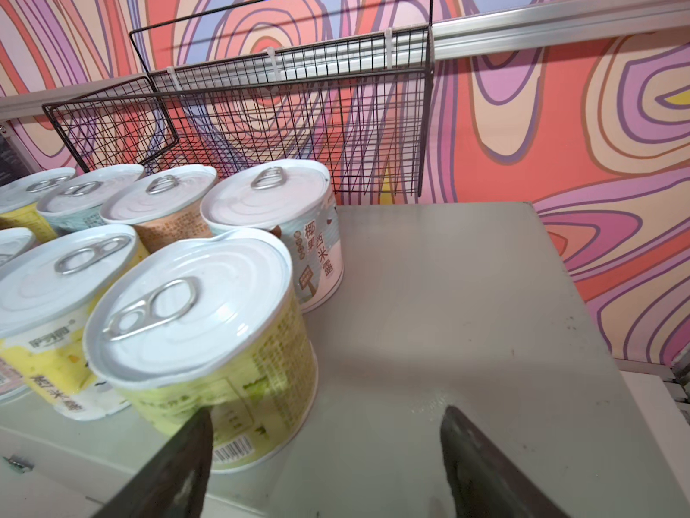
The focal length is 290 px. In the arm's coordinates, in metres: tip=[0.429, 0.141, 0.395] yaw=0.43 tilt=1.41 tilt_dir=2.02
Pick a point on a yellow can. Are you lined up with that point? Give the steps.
Yellow can: at (190, 344)
Spot straight below the gripper: (330, 466)
Gap right in the image ≈ -0.035 m
Gap up in the image ≈ 0.012 m
Image right, in the arm's axes = (cos(yaw), sin(yaw)) = (cos(0.43), sin(0.43)) = (0.909, 0.417)
Image up, in the arm's axes = (-sin(yaw), cos(yaw)) = (-0.417, 0.909)
Move = gap right * image right + gap up * image up = -0.035 * (0.909, 0.417) + 0.012 * (-0.417, 0.909) = (-0.037, -0.004) m
New position = tip + move = (0.429, 0.141) + (-0.037, -0.004) = (0.392, 0.137) m
Length of the move = sqrt((-0.037)^2 + (-0.004)^2) = 0.037 m
Lined up (within 0.02 m)? 0.037 >= 0.02, so no
